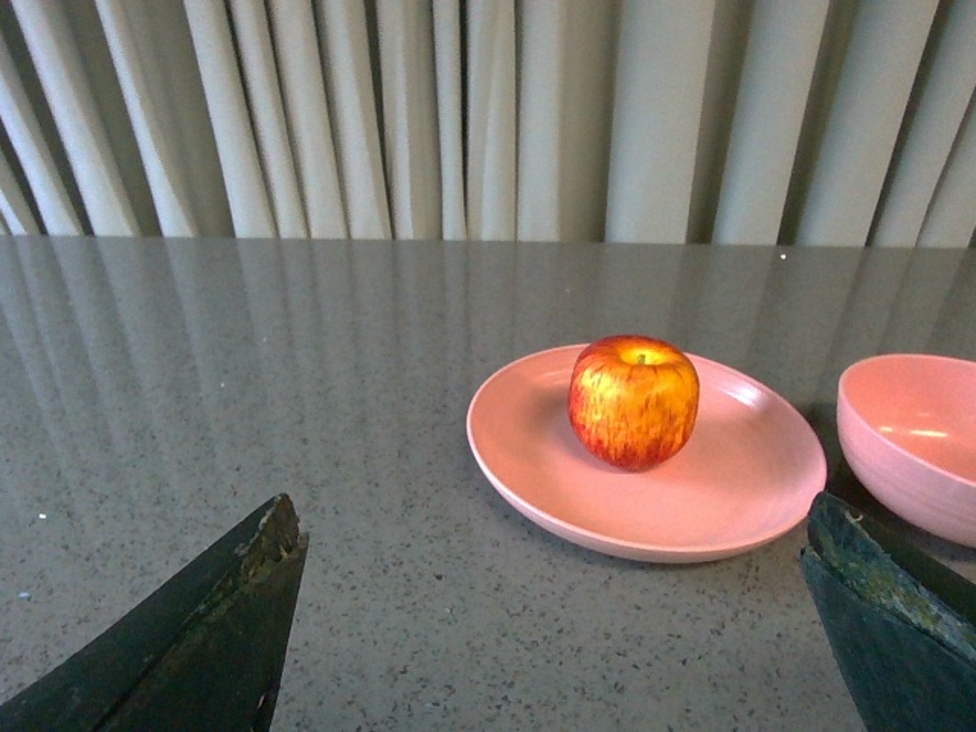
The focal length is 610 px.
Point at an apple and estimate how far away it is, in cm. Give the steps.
Position in the image: (636, 400)
Endpoints: (622, 467), (643, 337)
Span in the image = sqrt((643 - 622)**2 + (467 - 337)**2) = 132 px
Real span ~ 7.3 cm
Depth = focal length * real span / span in the image = 610 * 7.3 / 132 = 33.7 cm
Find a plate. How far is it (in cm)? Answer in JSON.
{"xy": [717, 505], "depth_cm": 31.7}
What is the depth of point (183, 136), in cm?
68.4
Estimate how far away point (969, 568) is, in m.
0.286
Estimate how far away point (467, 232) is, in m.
0.720
